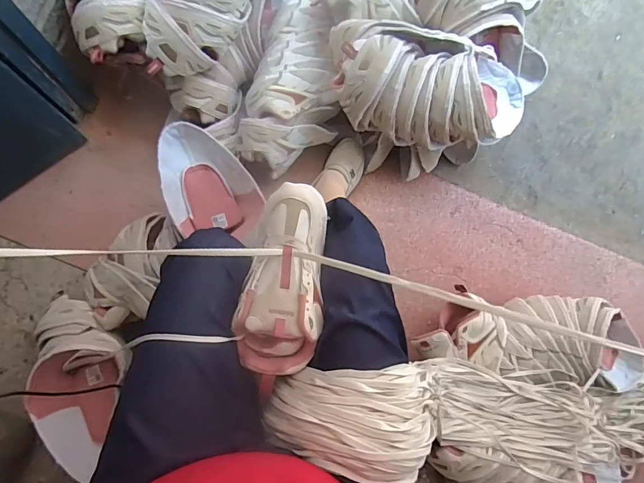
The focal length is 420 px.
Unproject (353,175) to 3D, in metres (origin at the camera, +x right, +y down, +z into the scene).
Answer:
(0.071, -0.144, 0.931)

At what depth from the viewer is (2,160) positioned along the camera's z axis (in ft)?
2.75

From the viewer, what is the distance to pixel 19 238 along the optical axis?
0.90 m

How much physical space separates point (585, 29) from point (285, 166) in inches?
43.68

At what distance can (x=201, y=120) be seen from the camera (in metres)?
0.87

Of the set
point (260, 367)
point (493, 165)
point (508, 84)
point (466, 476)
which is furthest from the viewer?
point (493, 165)

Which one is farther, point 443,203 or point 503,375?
point 443,203

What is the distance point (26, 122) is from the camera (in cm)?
80.8

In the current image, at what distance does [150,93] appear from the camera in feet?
3.15

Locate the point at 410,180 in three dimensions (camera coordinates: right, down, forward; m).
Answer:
(0.210, -0.142, 0.992)

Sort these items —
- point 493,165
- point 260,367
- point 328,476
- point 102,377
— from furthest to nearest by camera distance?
1. point 493,165
2. point 102,377
3. point 260,367
4. point 328,476

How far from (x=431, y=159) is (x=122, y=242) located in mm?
658

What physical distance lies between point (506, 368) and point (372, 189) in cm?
47.8

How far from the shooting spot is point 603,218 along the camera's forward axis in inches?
42.97

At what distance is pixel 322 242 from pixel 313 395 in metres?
0.21

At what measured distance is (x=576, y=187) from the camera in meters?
1.11

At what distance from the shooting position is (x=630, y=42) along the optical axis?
1.35 metres

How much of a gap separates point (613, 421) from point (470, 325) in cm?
46.4

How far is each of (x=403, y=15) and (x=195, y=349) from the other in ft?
2.57

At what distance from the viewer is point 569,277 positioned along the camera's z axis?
1.01 meters

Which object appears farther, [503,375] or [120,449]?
[503,375]

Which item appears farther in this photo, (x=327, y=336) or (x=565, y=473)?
(x=565, y=473)

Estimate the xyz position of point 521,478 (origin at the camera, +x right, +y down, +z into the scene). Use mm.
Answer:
(371, 442, 749)
